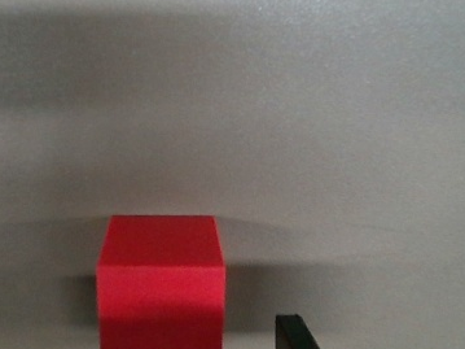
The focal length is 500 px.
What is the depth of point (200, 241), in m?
0.148
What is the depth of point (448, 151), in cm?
15.6
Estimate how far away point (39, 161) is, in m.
0.160
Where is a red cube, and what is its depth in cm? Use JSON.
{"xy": [162, 275], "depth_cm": 13.6}
